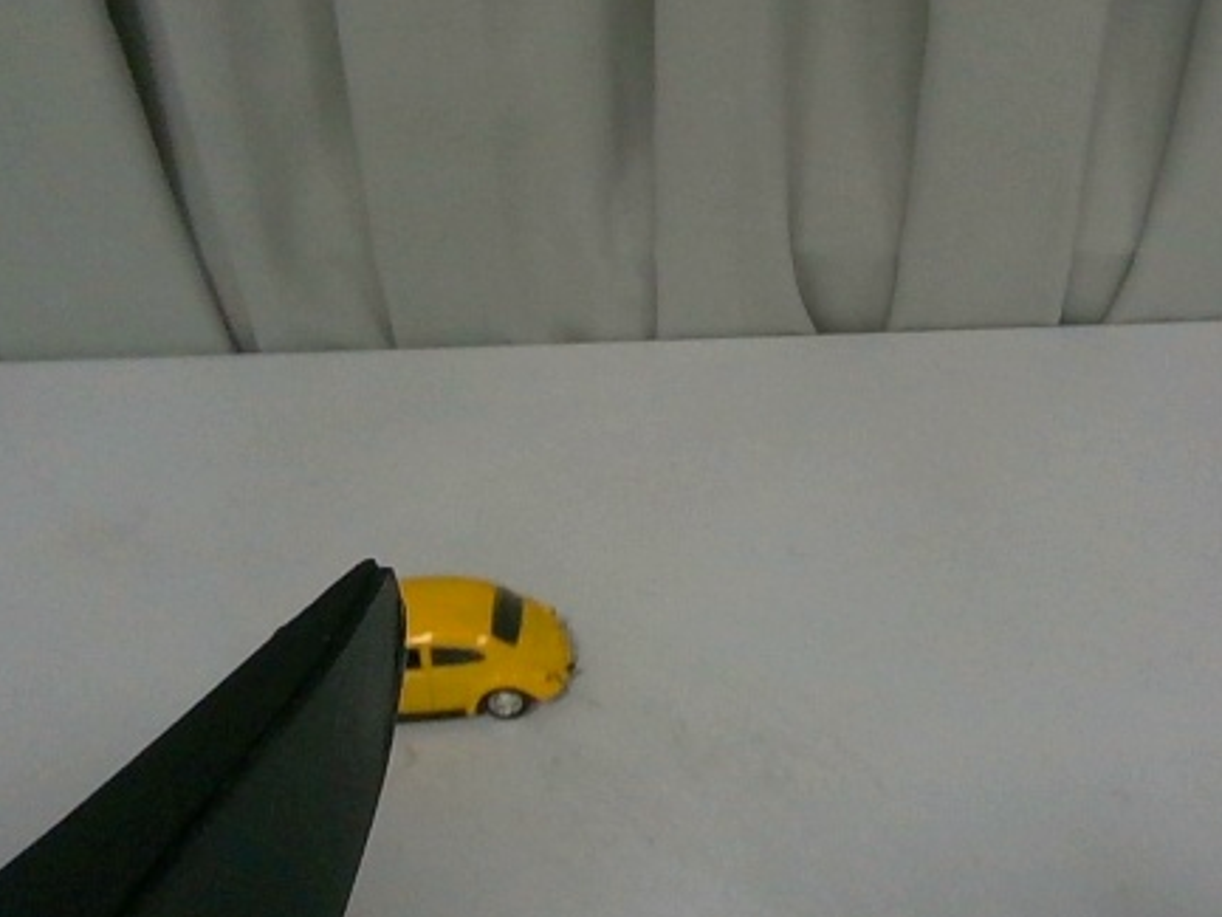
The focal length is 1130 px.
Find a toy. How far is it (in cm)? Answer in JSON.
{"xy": [486, 647], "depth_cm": 37.4}
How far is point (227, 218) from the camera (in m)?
0.511
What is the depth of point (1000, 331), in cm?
62.8
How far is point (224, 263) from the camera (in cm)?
52.8
